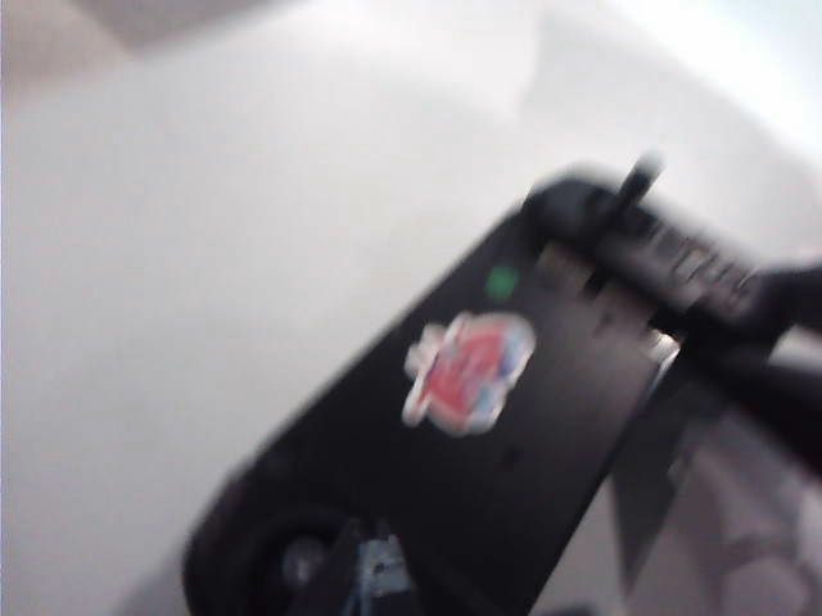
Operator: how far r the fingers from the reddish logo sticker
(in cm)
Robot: 9.6
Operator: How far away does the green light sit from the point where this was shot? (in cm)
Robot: 20.9
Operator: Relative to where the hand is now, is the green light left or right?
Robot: right
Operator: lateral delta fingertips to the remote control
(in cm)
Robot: right by 3.7
